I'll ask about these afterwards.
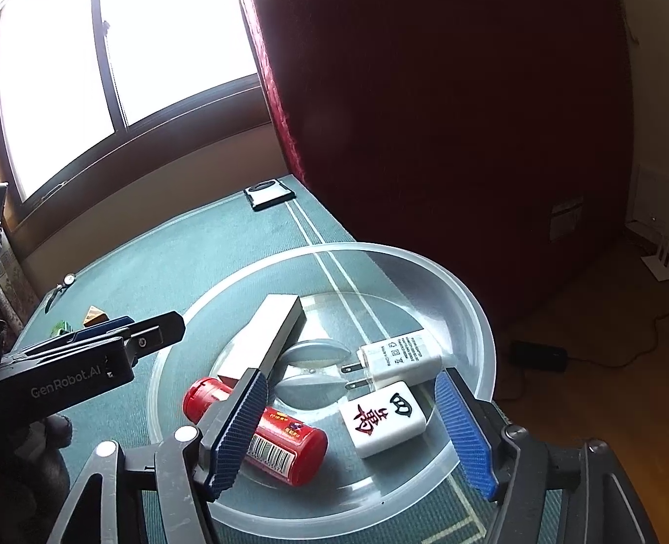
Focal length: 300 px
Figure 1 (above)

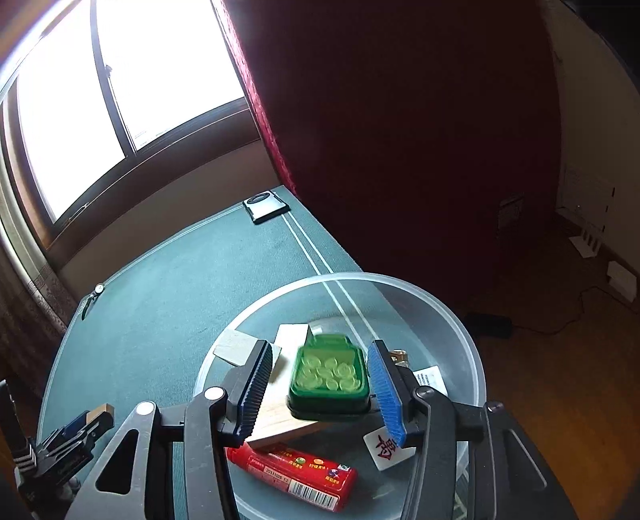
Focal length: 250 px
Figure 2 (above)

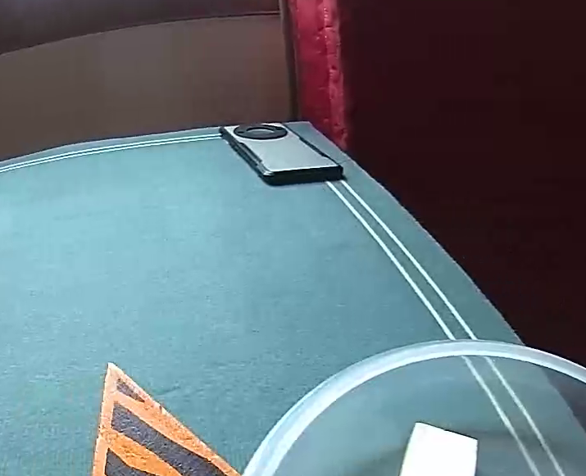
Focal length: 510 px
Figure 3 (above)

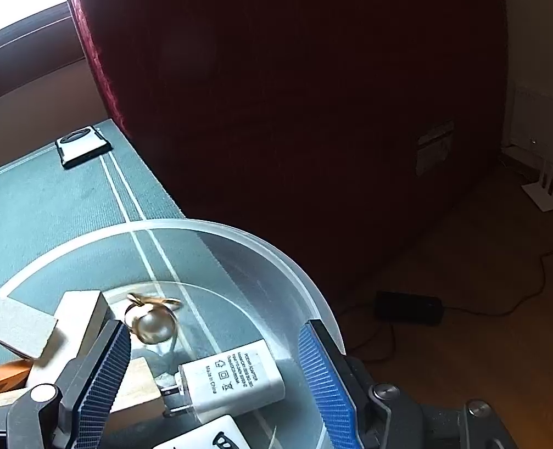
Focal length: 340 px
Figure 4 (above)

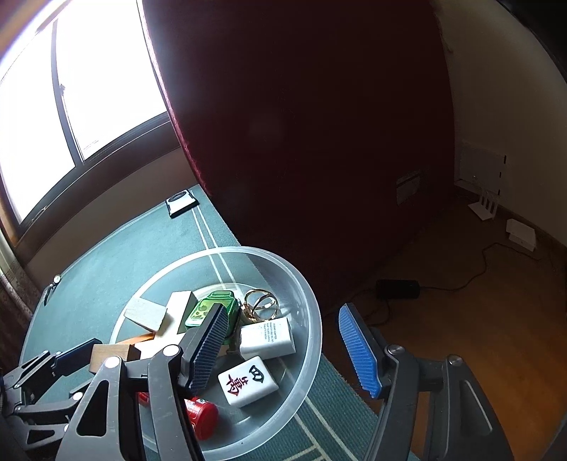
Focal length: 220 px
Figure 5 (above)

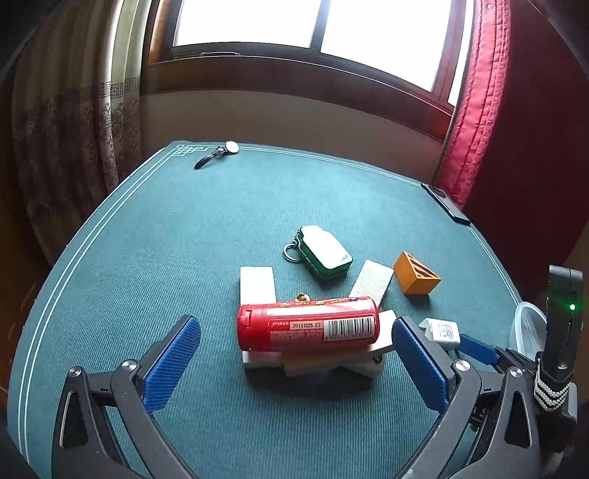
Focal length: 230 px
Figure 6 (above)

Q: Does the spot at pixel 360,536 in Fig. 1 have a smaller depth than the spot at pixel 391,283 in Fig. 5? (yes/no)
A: yes
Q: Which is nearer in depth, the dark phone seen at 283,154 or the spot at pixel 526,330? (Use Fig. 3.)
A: dark phone seen at 283,154
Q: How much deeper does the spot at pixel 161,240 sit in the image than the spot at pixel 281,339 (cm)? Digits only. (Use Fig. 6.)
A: 9.9
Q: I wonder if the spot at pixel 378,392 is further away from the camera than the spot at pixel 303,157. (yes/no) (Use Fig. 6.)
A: no
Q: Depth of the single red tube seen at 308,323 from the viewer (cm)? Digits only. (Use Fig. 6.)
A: 13.4
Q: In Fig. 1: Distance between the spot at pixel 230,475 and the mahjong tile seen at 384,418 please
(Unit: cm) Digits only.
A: 9.2
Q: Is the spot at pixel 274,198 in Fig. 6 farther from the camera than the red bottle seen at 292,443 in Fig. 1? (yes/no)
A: yes
